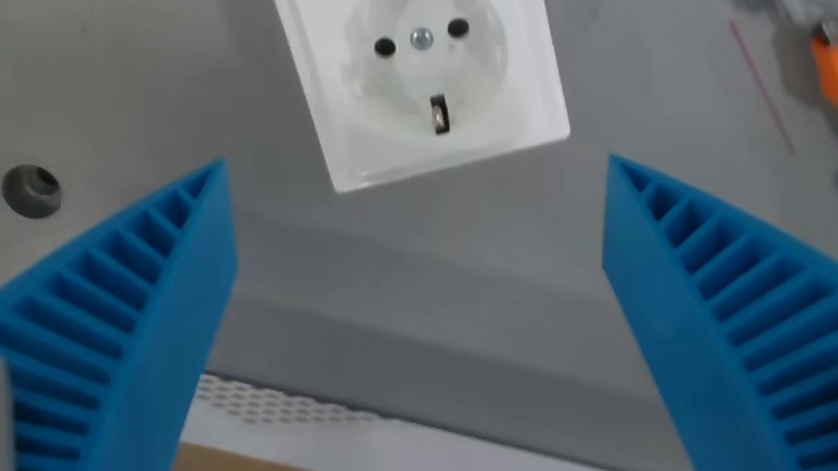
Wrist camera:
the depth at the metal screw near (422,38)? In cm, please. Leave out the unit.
23.7
